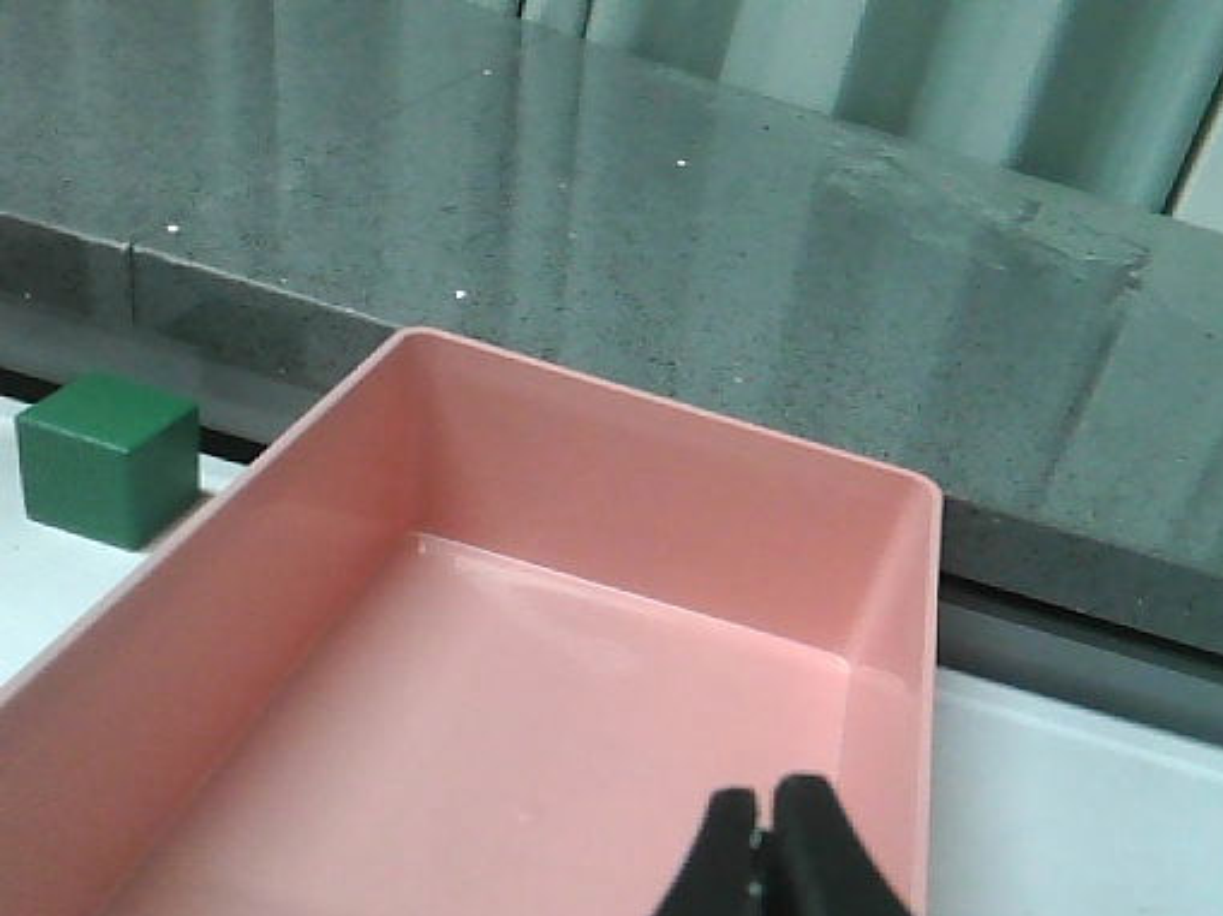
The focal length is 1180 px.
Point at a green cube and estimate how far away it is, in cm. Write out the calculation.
Location: (109, 445)
Endpoints: (108, 376), (108, 542)
Size in the image = 542 - 376 = 166 px
Real size ~ 7.2 cm
Distance from the camera = focal length * real size / size in the image = 1180 * 7.2 / 166 = 51.2 cm
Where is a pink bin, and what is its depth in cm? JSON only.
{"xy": [361, 780], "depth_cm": 42.4}
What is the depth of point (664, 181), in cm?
78.7
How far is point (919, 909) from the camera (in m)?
0.312
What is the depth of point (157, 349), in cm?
54.3
